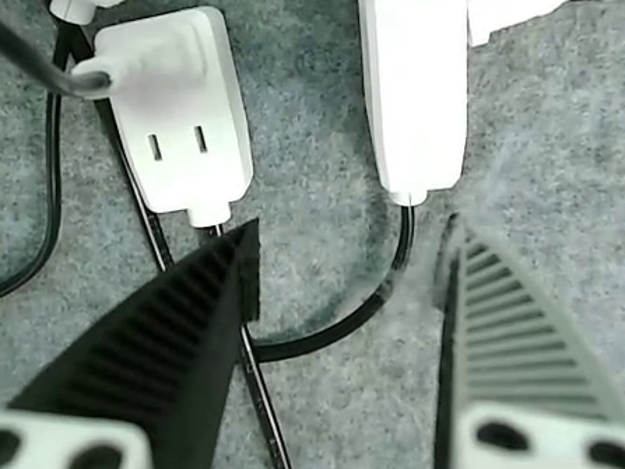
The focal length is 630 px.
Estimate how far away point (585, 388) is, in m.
0.083
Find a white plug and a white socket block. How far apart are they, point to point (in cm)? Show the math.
White plug: at (415, 87), depth ≈ 13.5 cm
White socket block: at (179, 112), depth ≈ 15.3 cm
Difference in the image plane ≈ 5.4 cm
Depth difference = 15.3 - 13.5 = 1.8 cm
Total distance = √(difference in the image plane² + depth difference²) = √(5.4² + 1.8²) = 5.7 cm
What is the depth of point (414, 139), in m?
0.140
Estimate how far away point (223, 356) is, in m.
0.107
